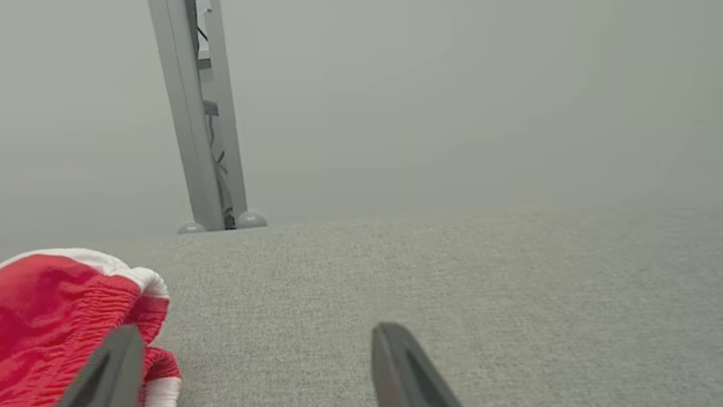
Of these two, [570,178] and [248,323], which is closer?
[248,323]

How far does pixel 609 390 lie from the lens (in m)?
0.23

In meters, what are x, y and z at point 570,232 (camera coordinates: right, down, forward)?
(0.118, 0.019, 0.360)

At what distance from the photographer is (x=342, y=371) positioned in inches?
9.11

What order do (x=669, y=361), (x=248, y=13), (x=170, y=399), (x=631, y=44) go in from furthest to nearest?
(x=631, y=44) > (x=248, y=13) > (x=669, y=361) > (x=170, y=399)

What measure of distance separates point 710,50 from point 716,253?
1.394ft

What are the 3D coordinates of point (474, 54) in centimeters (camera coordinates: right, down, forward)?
(11.1, -15.1, 65.4)

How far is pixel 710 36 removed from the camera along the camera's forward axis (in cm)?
67.7

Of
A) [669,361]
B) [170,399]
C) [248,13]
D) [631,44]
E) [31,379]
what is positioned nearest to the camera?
[31,379]

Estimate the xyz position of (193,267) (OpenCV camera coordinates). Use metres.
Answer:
(-0.098, 0.036, 0.320)

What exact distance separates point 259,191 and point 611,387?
1.683 ft

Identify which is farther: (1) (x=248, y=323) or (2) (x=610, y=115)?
(2) (x=610, y=115)

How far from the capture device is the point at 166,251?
1.108ft

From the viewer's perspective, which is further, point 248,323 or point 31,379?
point 248,323

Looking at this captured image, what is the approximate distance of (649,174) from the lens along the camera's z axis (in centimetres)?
73.2

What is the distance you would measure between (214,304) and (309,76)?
40.5cm

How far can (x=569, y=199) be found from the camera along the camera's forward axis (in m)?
0.73

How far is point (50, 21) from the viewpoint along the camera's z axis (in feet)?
1.86

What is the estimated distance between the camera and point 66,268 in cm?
18.7

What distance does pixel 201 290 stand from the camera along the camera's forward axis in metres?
0.29

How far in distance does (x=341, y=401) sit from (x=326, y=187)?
19.21 inches

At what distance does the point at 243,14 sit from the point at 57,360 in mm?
504

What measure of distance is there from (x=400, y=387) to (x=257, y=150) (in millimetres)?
598
